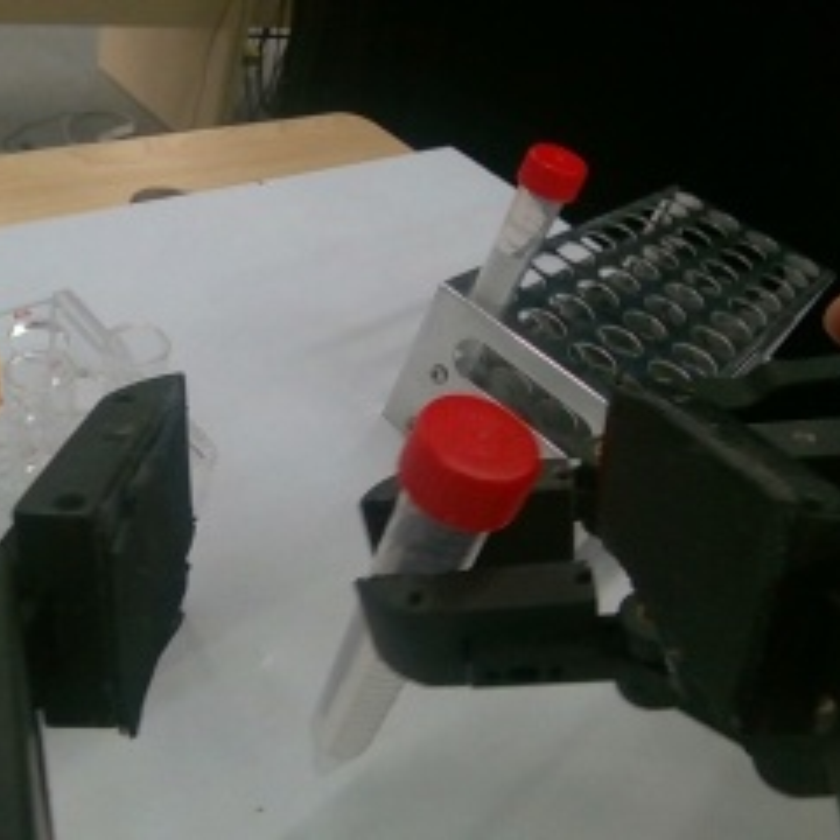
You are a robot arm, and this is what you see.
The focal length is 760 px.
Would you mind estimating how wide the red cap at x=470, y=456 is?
It measures about 2.0 cm.
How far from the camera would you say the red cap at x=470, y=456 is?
Close to 11.6 cm.
